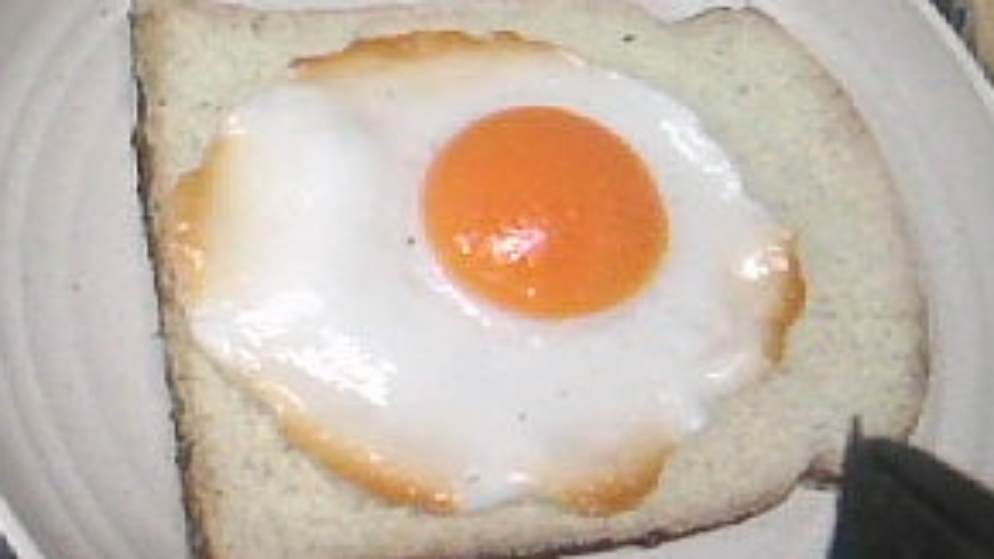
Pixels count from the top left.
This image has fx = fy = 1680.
Does the bread have to move left or right to be centred horizontally in the picture?
right
Moving the egg toward the bread: is that a move to the left or to the right in this view?
left
Based on the image, is the egg more than 6 centimeters across? (yes/no)
yes
The bread remains still. In the picture, must the egg travel down or up to get to it?
down
